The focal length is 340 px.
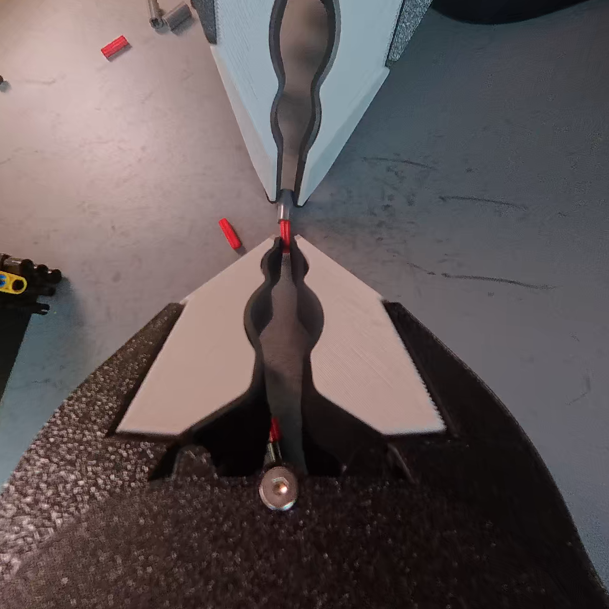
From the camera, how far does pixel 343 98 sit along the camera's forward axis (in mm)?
121

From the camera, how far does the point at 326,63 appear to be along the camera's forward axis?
0.374 ft

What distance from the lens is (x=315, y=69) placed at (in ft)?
0.56

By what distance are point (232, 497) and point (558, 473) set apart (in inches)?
5.46

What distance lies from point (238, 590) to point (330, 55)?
141mm

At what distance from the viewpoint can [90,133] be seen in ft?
0.56

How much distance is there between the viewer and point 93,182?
0.17 meters

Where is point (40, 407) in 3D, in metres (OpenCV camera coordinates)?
(-0.119, 0.045, 0.150)

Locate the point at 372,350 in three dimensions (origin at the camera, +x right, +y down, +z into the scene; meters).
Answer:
(0.016, 0.010, 0.084)

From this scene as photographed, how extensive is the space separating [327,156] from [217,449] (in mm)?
117

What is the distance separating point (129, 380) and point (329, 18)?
0.14 meters

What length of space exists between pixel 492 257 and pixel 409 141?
68 millimetres

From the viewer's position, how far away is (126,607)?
1.70 inches

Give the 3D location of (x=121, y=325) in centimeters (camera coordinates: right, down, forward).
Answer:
(-8.6, 0.9, 15.4)

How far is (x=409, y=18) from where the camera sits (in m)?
0.11

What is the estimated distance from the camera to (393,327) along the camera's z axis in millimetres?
91

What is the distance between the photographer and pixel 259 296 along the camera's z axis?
10.0cm
